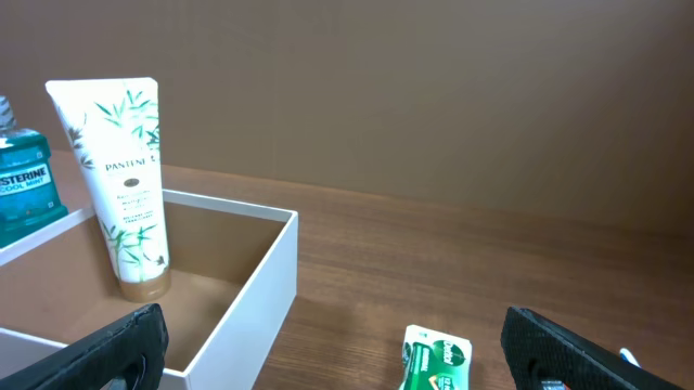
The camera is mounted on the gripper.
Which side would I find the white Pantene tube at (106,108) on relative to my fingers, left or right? Left.
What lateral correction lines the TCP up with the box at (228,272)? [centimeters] Left: 12.7 cm.
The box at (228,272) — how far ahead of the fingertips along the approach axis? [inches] 9.4 in.
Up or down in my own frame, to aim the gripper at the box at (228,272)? Down.
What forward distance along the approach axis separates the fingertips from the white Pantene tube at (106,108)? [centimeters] 21.0 cm.
